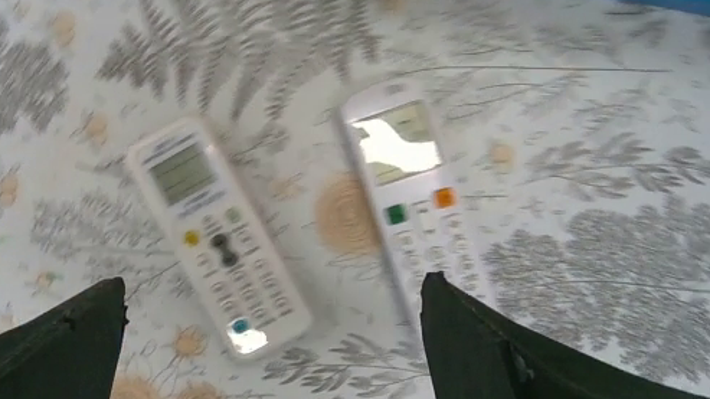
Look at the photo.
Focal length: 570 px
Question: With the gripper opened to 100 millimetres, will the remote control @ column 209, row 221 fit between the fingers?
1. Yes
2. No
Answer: 1

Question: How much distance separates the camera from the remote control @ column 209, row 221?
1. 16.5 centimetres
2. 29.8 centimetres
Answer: 2

